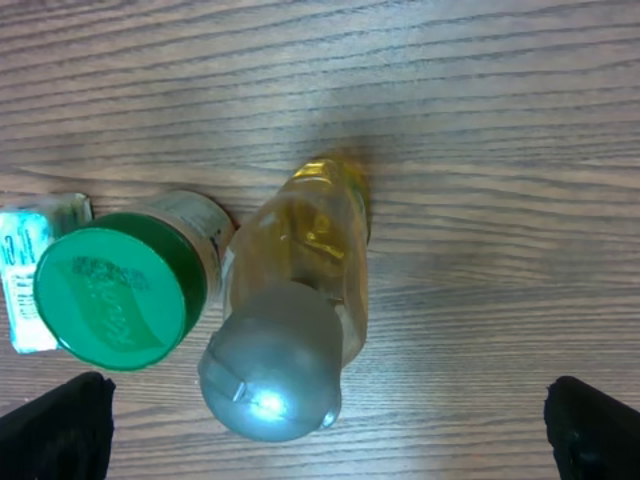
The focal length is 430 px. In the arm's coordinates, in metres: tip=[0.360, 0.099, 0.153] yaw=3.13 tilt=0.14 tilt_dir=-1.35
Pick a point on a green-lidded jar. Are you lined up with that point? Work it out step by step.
Green-lidded jar: pixel (119, 294)
Spot straight below the gripper: (339, 396)
Error right in the picture ≈ -0.094 m
Error up in the picture ≈ -0.013 m (measured in the arm's xy plane; from this camera angle, the point appears above the landing spot)
Picture right, in the arm's axes = (cos(yaw), sin(yaw)) = (cos(3.13), sin(3.13)) = (-1.000, 0.012)
Picture up, in the arm's axes = (-sin(yaw), cos(yaw)) = (-0.012, -1.000)
Move = error right × picture right + error up × picture up = -0.094 × (-1.000, 0.012) + (-0.013) × (-0.012, -1.000) = (0.094, 0.012) m
New position = tip + move = (0.360, 0.099) + (0.094, 0.012) = (0.454, 0.111) m
Length of the move = √(0.094² + 0.012²) = 0.095 m
Lined up (within 0.02 m)? 0.095 ≥ 0.02, so no
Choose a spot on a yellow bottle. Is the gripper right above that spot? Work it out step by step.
Yellow bottle: pixel (299, 294)
Spot straight below the gripper: (339, 396)
Error right in the picture ≈ -0.010 m
Error up in the picture ≈ 0.017 m
Picture right, in the arm's axes = (cos(yaw), sin(yaw)) = (cos(3.13), sin(3.13)) = (-1.000, 0.012)
Picture up, in the arm's axes = (-sin(yaw), cos(yaw)) = (-0.012, -1.000)
Move = error right × picture right + error up × picture up = -0.010 × (-1.000, 0.012) + 0.017 × (-0.012, -1.000) = (0.010, -0.017) m
New position = tip + move = (0.360, 0.099) + (0.010, -0.017) = (0.370, 0.082) m
Length of the move = √(0.010² + (-0.017)²) = 0.01972 m
Lined up (within 0.02 m)? 0.01972 < 0.02, so yes
